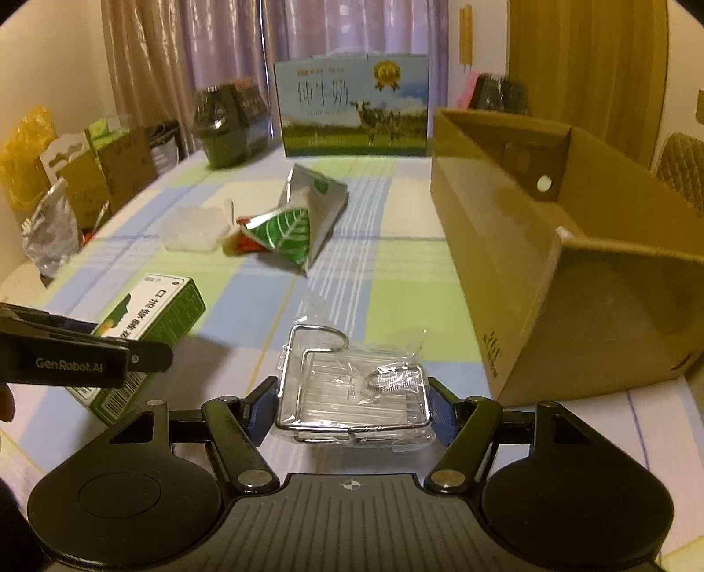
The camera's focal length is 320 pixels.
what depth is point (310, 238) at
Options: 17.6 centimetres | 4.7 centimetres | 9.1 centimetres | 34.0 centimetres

34.0 centimetres

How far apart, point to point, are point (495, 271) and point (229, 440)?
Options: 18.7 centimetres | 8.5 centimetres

18.7 centimetres

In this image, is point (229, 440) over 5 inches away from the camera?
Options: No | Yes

No

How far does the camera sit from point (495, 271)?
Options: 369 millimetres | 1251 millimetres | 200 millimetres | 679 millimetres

200 millimetres

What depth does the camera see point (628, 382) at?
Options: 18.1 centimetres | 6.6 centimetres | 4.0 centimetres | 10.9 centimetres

18.1 centimetres

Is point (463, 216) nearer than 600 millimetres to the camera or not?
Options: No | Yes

Yes

